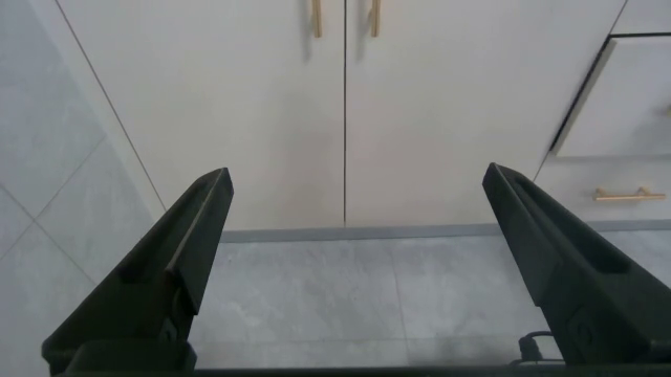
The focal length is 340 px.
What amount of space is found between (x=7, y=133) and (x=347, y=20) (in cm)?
47.5

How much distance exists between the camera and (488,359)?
0.742m

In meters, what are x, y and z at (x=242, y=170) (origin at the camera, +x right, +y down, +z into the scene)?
(-0.192, -0.044, 0.701)

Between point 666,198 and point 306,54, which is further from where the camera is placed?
point 666,198

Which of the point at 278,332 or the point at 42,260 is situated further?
the point at 278,332

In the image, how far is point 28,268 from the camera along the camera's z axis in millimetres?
448

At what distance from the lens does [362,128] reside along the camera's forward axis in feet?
2.108

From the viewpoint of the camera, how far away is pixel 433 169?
724 mm

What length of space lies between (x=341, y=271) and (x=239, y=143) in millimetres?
437

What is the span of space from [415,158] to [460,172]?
11.4 centimetres

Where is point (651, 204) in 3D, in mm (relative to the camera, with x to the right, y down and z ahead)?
(810, 35, 859)

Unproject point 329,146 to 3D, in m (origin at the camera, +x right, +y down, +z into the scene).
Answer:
(-0.012, -0.089, 0.670)

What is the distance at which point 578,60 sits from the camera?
56.3 centimetres

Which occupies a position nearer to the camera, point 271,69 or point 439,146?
point 271,69

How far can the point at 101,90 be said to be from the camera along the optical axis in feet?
1.823

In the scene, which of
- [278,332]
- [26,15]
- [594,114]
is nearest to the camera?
[26,15]

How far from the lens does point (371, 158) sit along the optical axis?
0.696 metres

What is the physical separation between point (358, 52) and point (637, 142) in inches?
25.02

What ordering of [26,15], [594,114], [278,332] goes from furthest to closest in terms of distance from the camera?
[278,332] > [594,114] > [26,15]

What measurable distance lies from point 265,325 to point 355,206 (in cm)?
35.4

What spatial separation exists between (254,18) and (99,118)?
33.7 cm

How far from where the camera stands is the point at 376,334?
30.98 inches

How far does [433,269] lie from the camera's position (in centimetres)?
89.4
